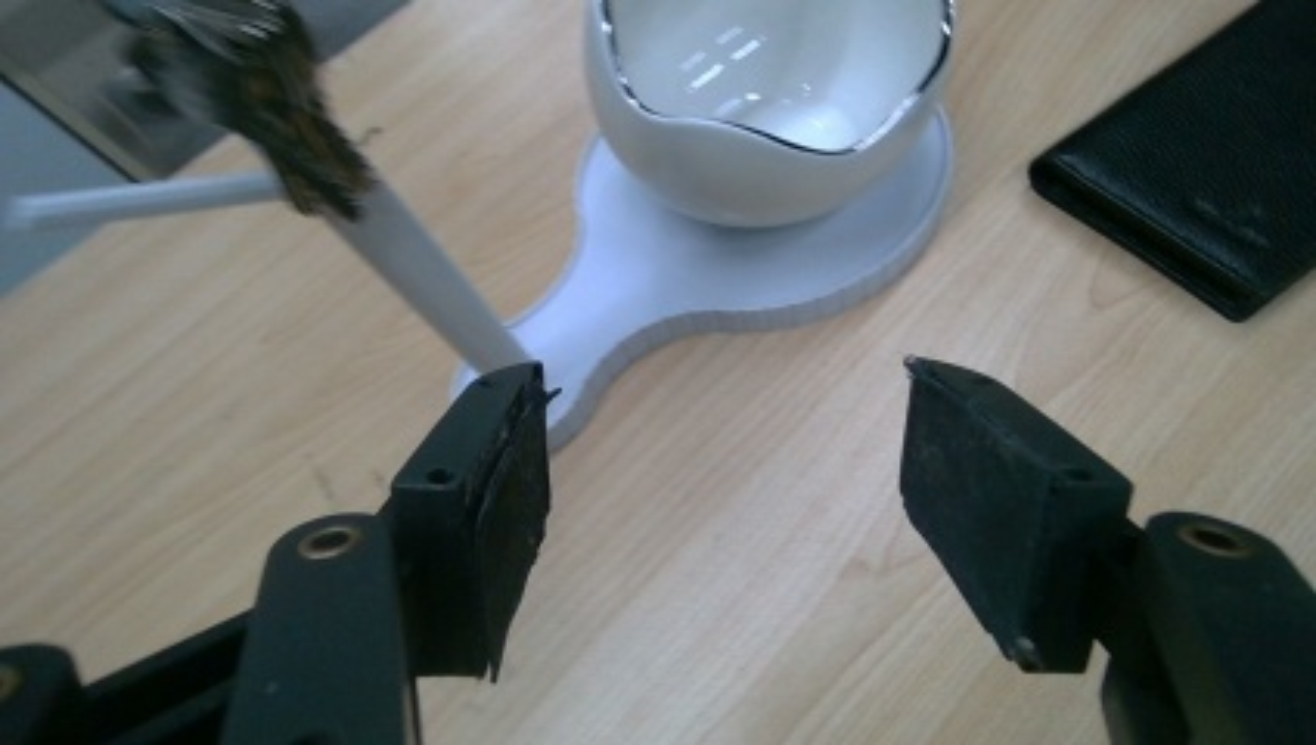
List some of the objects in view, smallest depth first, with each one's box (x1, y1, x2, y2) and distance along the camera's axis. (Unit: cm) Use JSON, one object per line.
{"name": "white plastic stick", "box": [3, 171, 282, 230], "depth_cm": 14.9}
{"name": "white plastic stick", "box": [326, 183, 531, 372], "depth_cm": 18.5}
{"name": "black leather wallet", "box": [1030, 0, 1316, 320], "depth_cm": 24.5}
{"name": "white ceramic bowl", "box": [587, 0, 953, 227], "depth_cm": 31.1}

